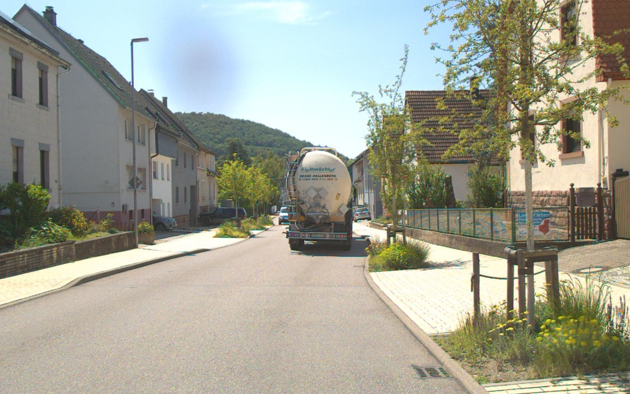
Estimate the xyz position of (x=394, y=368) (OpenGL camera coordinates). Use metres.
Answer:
(0.79, -1.63, -6.84)

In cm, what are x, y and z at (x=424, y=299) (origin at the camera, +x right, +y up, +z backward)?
(191, -171, -1199)

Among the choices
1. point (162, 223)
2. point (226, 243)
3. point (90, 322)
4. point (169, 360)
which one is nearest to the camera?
point (169, 360)

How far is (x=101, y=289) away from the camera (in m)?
14.9

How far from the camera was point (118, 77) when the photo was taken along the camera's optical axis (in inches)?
2033

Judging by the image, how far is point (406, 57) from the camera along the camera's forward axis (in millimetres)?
19050

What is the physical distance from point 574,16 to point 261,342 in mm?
4916

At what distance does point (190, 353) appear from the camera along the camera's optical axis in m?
7.66

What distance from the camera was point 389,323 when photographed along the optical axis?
32.2 ft

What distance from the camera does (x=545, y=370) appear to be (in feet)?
20.6

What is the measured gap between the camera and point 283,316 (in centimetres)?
1040

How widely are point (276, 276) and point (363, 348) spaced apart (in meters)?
9.54

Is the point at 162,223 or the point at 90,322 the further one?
the point at 162,223

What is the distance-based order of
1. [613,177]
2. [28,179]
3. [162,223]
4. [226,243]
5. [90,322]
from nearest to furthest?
1. [90,322]
2. [613,177]
3. [28,179]
4. [226,243]
5. [162,223]

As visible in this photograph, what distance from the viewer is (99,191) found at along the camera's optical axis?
38.4 metres

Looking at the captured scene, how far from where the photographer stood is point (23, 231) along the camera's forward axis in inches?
808

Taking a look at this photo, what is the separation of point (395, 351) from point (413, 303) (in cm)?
393

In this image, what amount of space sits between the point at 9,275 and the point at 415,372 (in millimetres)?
12537

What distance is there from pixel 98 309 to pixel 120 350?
3.91m

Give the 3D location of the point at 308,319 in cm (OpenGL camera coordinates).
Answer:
(-10, -175, -1029)

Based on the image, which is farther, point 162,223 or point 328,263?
point 162,223

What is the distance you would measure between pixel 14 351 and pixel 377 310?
5500 millimetres

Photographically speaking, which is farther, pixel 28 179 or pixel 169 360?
pixel 28 179
